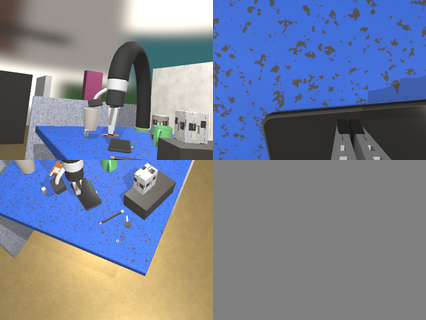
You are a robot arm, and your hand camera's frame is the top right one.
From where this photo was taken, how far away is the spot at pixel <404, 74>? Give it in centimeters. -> 13.0cm
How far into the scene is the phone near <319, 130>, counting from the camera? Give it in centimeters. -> 13.6cm
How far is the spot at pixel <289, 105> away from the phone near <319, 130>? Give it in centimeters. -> 3.2cm
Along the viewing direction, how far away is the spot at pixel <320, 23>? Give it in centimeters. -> 12.2cm
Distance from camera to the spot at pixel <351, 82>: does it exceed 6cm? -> yes
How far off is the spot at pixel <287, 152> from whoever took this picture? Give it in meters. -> 0.142m
